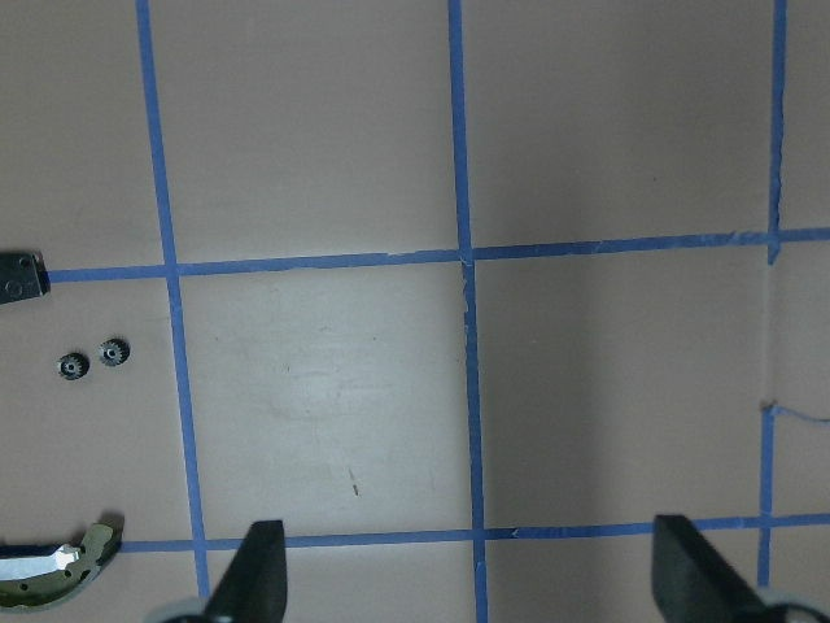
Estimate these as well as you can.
State the lateral offset of the gear @ (x=73, y=366) with respect to the gripper tips. Roughly is fine. Say it as you would aloud. left two hundred ninety-eight millimetres
how far forward must the claw go to be level with the gear @ (x=73, y=366)
Roughly is fine. Say it as you would aloud. three hundred thirty-four millimetres
